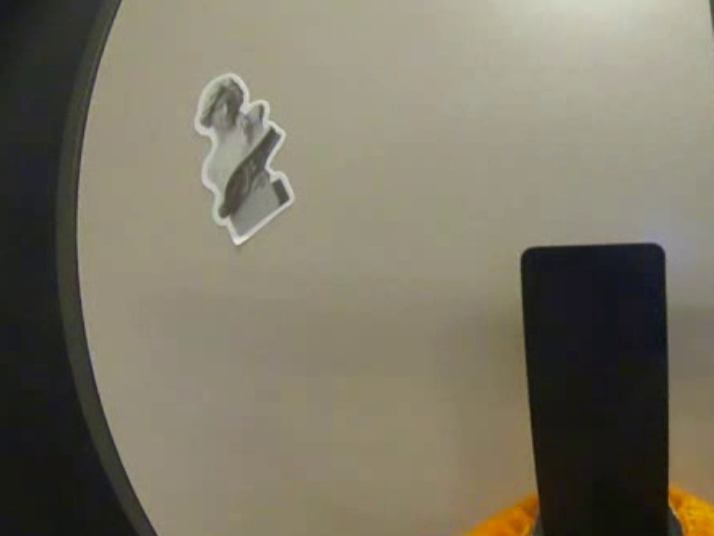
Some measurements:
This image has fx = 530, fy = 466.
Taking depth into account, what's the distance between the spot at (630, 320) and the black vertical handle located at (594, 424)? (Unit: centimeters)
2.6 centimeters
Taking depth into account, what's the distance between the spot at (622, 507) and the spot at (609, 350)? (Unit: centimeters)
4.1 centimeters
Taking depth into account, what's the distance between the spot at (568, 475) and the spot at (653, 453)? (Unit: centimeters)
1.9 centimeters
